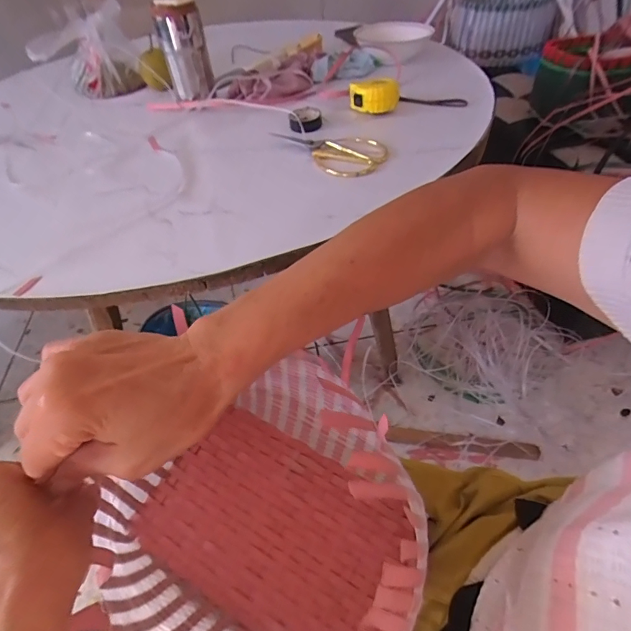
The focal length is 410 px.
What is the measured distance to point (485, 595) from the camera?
1.057 feet

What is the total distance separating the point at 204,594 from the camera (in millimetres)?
388

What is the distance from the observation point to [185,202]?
525 mm

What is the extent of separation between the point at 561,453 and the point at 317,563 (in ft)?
2.266

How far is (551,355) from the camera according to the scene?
97.8 centimetres

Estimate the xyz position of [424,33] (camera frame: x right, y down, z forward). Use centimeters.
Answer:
(20.9, -54.2, 79.9)

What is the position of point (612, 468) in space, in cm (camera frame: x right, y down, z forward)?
(18.4, 9.5, 25.7)

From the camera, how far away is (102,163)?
1.997 ft

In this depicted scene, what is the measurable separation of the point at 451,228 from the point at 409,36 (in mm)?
755

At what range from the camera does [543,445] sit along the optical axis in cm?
86.7

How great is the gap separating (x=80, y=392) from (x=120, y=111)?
778 mm

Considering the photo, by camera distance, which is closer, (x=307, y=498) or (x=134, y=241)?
(x=307, y=498)

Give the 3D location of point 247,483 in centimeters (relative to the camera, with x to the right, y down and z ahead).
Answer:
(-7.1, 17.7, 43.5)

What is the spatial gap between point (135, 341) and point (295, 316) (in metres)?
0.090

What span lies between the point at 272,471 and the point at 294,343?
25.7cm

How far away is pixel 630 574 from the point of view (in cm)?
19.9

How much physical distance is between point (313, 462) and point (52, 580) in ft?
0.948

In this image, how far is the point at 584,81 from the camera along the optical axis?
101.1 centimetres

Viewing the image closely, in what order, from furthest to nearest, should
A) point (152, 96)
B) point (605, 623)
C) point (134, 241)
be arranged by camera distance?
1. point (152, 96)
2. point (134, 241)
3. point (605, 623)

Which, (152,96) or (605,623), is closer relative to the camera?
(605,623)

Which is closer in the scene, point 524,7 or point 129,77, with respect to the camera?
point 129,77

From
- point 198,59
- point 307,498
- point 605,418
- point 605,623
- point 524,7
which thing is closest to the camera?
point 605,623

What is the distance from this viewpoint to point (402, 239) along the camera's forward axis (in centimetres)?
25.7
